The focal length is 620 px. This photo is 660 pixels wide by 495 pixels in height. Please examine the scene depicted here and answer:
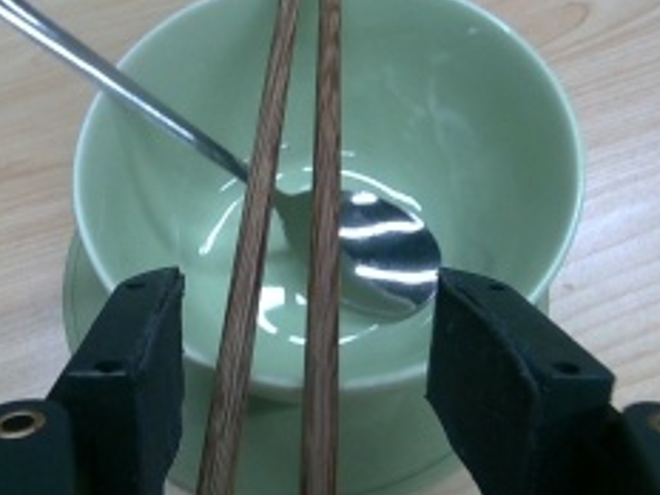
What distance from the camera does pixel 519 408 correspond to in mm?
77

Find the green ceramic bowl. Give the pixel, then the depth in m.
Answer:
(502, 112), 0.175 m

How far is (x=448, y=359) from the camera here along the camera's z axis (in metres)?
0.096

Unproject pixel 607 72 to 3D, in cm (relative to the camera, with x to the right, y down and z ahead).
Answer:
(10.6, -6.7, 25.9)

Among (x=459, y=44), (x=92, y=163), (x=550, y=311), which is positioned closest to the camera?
(x=92, y=163)

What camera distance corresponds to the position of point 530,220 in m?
0.160

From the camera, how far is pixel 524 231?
161 millimetres

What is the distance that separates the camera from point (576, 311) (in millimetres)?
209

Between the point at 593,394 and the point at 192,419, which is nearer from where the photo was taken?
the point at 593,394

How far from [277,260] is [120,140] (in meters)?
0.061

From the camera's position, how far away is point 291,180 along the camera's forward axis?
21.7cm

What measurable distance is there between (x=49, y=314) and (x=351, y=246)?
0.350 ft

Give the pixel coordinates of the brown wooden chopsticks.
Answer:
(322, 283)

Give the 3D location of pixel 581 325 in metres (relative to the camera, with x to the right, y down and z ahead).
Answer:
(0.079, 0.025, 0.206)

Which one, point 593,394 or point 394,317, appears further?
point 394,317

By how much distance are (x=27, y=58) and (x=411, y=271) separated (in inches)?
7.62

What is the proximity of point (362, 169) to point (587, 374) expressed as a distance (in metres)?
0.145

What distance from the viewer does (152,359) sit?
0.077 metres

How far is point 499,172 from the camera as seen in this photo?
178mm
